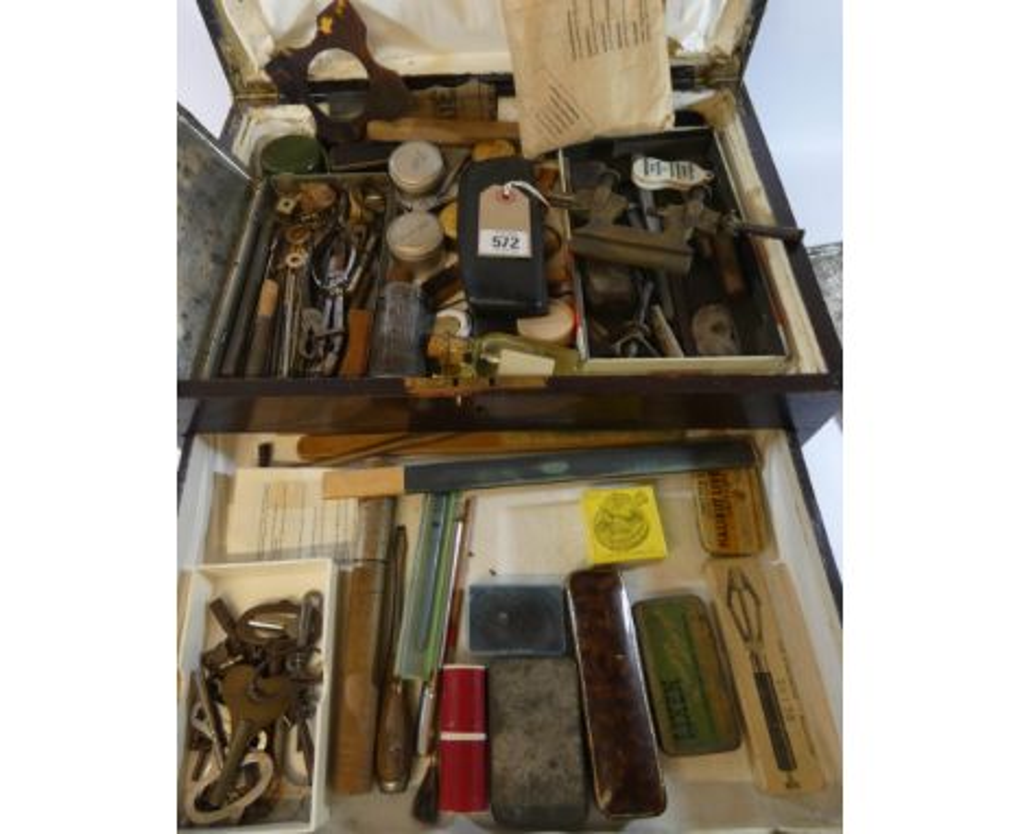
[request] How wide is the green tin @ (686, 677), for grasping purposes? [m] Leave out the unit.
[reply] 0.049
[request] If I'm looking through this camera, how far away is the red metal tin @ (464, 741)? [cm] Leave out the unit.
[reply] 46.7
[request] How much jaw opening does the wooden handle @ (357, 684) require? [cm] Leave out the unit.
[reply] 2.7
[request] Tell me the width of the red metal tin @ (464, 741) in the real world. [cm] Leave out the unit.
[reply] 2.7
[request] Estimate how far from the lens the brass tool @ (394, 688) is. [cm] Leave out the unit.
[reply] 49.3
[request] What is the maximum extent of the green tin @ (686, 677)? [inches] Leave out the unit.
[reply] 4.0
